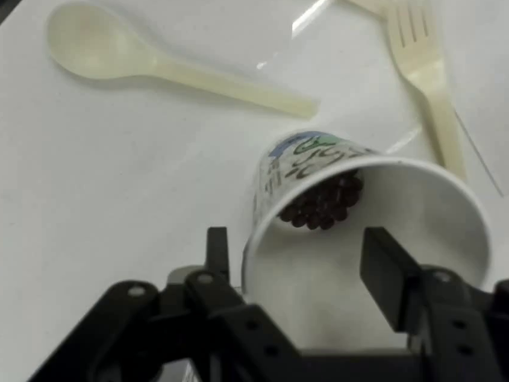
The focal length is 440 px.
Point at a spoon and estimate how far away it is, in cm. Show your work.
Location: (101, 43)
Edges: (46, 29), (316, 104)
Apparent size = √((316 - 46)² + (104 - 29)²) = 280 px
True size ≈ 15.1 cm
Distance = focal length × true size / apparent size = 440 × 15.1 / 280 = 23.7 cm
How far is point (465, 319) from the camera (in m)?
0.098
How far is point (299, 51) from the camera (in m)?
0.241
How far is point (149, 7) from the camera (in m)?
0.231
